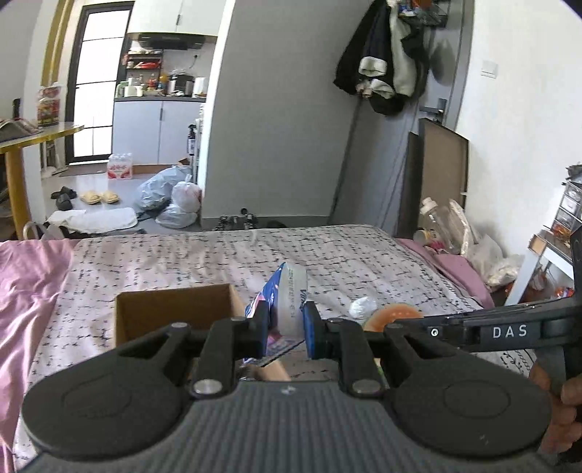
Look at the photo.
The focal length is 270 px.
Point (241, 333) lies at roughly 9.8cm from the camera.
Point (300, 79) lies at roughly 140.0cm from the camera.
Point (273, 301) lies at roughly 14.8cm from the camera.
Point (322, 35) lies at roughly 126.6cm from the camera.
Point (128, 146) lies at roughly 220.5cm from the camera.
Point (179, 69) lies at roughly 233.6cm from the camera.
